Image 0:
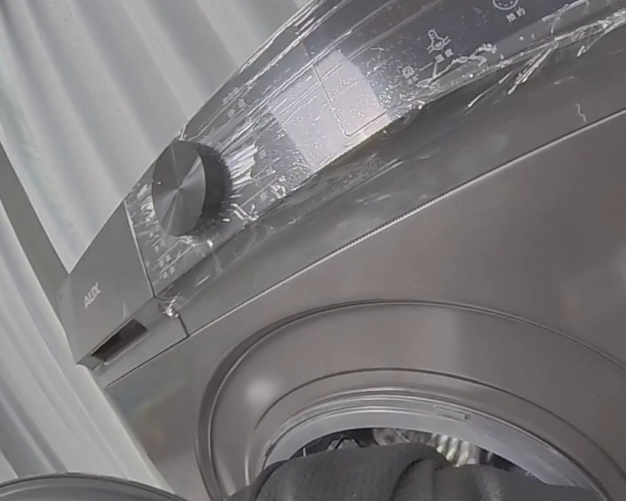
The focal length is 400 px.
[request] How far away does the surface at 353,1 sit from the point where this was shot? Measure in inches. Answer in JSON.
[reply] {"result_in": 7.4}
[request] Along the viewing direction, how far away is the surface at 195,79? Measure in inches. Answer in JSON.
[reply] {"result_in": 35.9}
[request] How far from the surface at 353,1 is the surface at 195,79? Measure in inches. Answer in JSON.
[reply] {"result_in": 32.7}
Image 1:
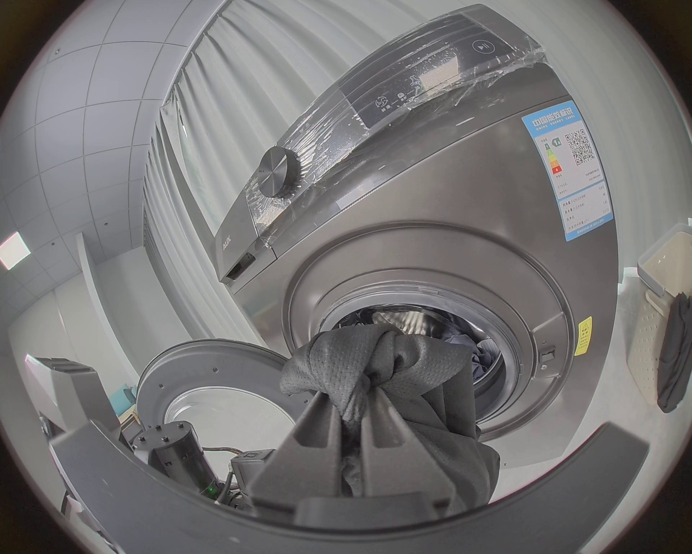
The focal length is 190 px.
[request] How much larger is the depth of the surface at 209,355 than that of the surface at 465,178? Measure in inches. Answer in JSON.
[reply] {"result_in": 5.6}
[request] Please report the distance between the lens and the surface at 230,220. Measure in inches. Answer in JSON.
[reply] {"result_in": 11.0}
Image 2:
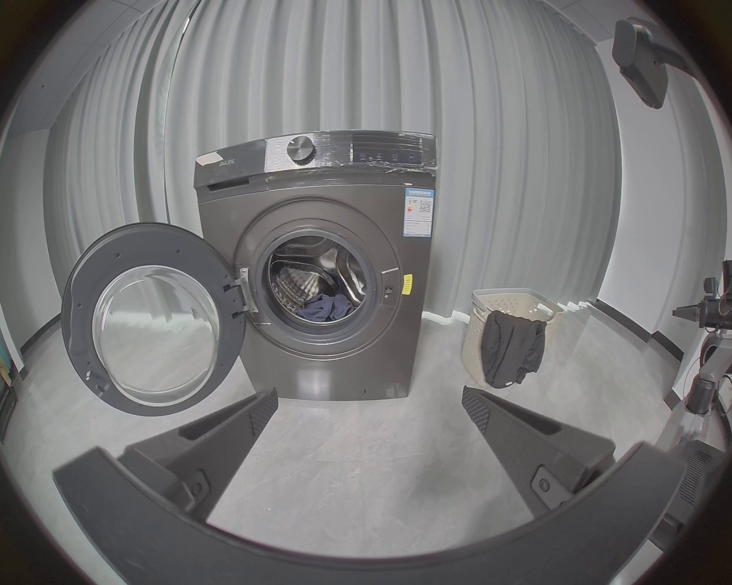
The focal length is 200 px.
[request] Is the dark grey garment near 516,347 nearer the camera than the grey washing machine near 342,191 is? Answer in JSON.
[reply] {"result": false}
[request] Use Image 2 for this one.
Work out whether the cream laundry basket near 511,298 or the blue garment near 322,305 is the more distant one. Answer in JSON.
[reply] {"result": "cream laundry basket"}
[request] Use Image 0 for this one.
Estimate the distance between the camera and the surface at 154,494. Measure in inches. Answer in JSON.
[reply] {"result_in": 13.0}
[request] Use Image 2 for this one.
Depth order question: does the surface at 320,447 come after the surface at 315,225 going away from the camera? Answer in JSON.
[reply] {"result": true}
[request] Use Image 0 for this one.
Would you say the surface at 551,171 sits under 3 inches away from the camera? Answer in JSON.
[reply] {"result": false}
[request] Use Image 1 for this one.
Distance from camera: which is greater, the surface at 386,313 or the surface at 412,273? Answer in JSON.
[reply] {"result": "surface at 386,313"}
